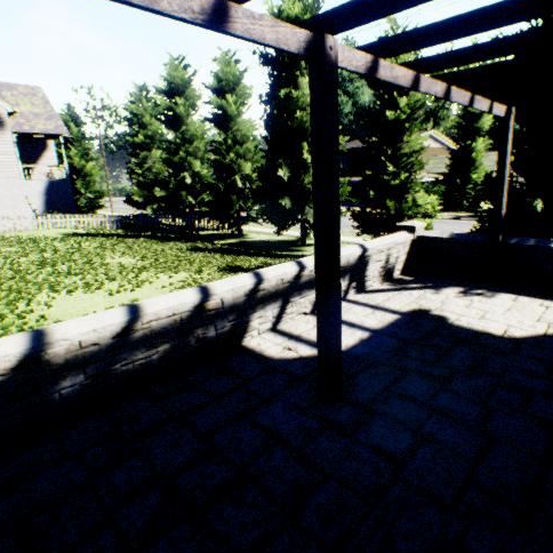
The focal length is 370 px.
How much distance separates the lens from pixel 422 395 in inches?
133

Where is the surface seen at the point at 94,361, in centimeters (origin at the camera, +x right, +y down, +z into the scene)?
(-167, 79, 357)

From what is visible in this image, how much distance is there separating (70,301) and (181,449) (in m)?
5.86

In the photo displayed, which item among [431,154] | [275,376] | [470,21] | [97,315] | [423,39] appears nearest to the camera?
[470,21]

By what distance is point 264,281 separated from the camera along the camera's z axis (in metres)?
4.81

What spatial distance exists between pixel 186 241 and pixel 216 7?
16.2 m

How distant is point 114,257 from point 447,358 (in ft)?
36.1

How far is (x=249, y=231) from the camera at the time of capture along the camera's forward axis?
82.0 ft

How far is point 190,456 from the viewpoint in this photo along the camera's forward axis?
2900 mm

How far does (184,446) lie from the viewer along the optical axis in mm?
3017

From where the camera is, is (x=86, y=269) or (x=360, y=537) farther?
(x=86, y=269)

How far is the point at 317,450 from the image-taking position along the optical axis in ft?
9.28

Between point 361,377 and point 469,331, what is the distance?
186cm

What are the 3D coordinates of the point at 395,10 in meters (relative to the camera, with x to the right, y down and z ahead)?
(0.75, -1.67, 2.19)

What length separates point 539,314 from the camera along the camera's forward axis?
4967 millimetres

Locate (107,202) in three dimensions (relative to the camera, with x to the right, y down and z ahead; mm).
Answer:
(-32212, -14283, 73034)

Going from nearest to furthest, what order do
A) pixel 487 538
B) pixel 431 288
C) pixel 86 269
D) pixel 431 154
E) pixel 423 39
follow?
pixel 487 538 < pixel 423 39 < pixel 431 288 < pixel 86 269 < pixel 431 154

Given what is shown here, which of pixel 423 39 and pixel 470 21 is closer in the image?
pixel 470 21

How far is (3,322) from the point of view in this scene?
6.47 metres

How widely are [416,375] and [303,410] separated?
1286 mm

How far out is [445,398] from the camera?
10.9 ft

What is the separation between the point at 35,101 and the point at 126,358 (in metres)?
36.2

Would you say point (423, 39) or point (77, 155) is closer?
point (423, 39)
